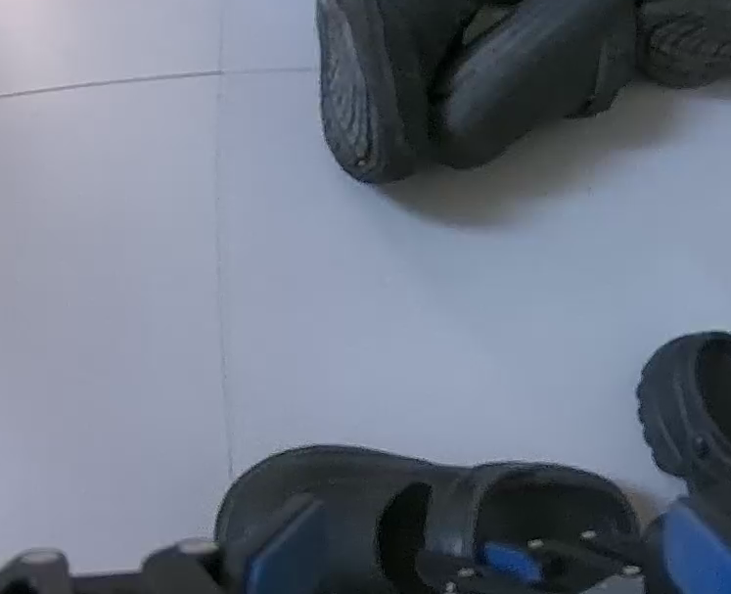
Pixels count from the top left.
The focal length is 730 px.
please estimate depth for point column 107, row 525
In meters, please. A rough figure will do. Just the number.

0.44

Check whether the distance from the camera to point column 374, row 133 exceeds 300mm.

Yes.

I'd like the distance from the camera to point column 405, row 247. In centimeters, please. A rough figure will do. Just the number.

54

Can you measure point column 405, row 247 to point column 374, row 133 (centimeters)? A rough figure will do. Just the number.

10

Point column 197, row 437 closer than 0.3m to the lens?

No.

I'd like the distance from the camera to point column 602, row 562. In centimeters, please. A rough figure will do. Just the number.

31

